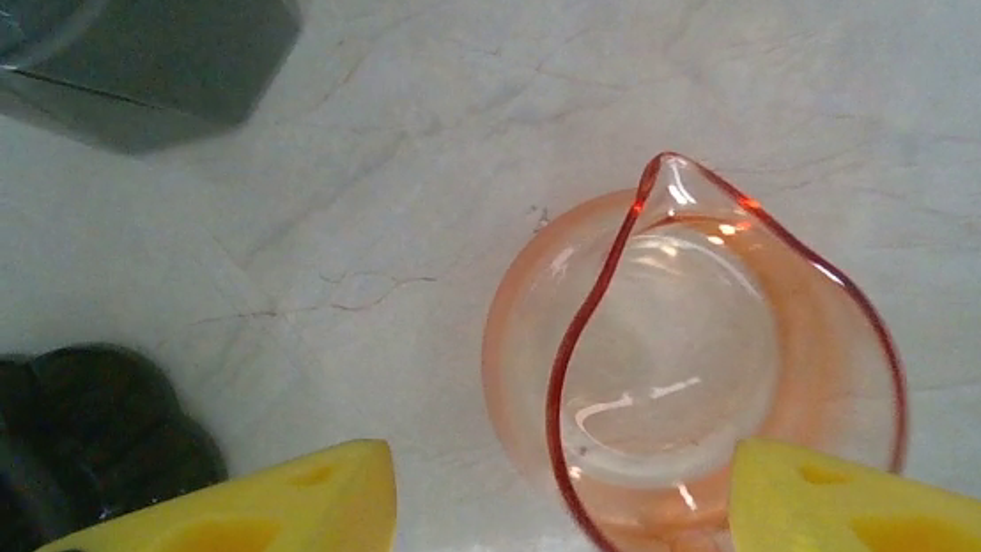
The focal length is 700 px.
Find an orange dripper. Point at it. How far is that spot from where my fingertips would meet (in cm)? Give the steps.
Where the fingertips would meet: at (562, 477), depth ≈ 9.3 cm
Orange dripper: at (691, 372), depth ≈ 22.6 cm
Forward = object depth - fingertip depth = 22.6 - 9.3 = 13.3 cm
Right of the fingertips ≈ 4.3 cm
Down from the fingertips ≈ 1.6 cm
Straight-line distance = √(forward² + right² + down²) = √(13.3² + 4.3² + 1.6²) = 14.1 cm
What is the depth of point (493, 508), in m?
0.219
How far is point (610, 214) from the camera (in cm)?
22.6
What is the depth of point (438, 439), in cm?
21.9
